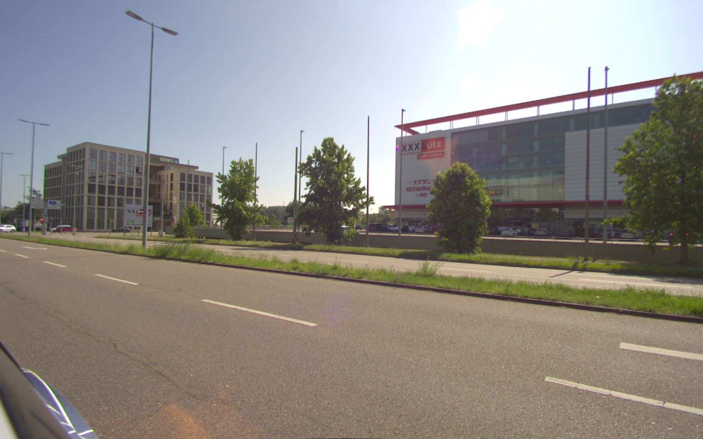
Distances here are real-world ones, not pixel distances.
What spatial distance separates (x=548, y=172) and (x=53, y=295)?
278 ft

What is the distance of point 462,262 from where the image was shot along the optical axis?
21.3m

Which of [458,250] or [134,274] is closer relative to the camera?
[134,274]

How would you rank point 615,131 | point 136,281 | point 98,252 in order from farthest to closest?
point 615,131
point 98,252
point 136,281

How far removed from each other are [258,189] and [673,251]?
132 feet

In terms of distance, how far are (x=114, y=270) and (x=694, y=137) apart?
27505 mm

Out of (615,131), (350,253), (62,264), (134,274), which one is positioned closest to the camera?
(134,274)

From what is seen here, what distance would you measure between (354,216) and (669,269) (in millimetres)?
23020

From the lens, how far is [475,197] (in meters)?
27.0

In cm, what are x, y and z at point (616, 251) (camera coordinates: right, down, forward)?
(1938, 232, 2617)

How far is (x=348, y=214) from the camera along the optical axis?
35.3 m

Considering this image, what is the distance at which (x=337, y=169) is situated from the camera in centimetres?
3574

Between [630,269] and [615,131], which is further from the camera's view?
[615,131]

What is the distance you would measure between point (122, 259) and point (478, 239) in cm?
2197

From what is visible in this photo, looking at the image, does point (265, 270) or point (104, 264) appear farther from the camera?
point (104, 264)

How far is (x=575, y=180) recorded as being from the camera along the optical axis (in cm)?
7282

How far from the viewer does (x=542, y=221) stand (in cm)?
6707

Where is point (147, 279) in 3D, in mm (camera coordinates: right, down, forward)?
(-5469, 1642, 10057)

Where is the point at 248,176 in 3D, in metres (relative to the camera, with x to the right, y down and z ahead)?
(-12.25, -5.13, 45.92)

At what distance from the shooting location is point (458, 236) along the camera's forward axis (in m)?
27.0

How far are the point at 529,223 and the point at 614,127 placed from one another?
79.1 ft

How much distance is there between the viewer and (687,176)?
19856 millimetres

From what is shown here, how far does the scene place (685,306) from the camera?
5.92 metres
